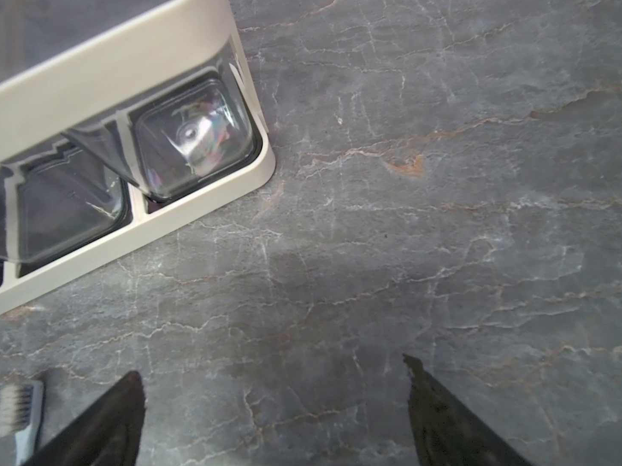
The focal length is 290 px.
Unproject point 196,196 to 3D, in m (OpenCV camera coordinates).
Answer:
(-0.060, -0.018, 0.143)

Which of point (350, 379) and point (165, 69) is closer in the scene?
point (165, 69)

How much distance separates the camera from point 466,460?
0.08 metres

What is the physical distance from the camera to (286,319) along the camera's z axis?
142 millimetres

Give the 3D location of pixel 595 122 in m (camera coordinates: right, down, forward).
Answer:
(0.143, -0.053, 0.165)

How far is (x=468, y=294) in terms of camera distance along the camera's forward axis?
14.2cm

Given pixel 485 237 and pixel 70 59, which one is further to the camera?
pixel 485 237

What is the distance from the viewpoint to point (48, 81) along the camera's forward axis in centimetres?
7.0

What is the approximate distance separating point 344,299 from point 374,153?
3.07 inches

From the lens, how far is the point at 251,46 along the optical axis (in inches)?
7.88

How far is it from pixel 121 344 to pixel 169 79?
5.01 inches

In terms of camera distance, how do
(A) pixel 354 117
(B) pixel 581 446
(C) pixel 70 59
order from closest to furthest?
(C) pixel 70 59 < (B) pixel 581 446 < (A) pixel 354 117

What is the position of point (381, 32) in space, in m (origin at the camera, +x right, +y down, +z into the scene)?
(0.045, -0.124, 0.195)

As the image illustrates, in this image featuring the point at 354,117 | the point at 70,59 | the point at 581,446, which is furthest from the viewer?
the point at 354,117

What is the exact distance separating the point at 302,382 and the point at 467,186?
122 mm

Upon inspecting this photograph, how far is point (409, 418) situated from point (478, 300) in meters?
0.06

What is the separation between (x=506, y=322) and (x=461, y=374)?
3.0 cm

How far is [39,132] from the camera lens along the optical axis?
0.08 meters

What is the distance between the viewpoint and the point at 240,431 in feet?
0.42

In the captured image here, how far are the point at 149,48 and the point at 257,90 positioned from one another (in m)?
0.12

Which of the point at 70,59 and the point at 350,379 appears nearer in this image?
the point at 70,59

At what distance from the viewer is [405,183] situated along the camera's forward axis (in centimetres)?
16.1

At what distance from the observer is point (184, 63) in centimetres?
8.5
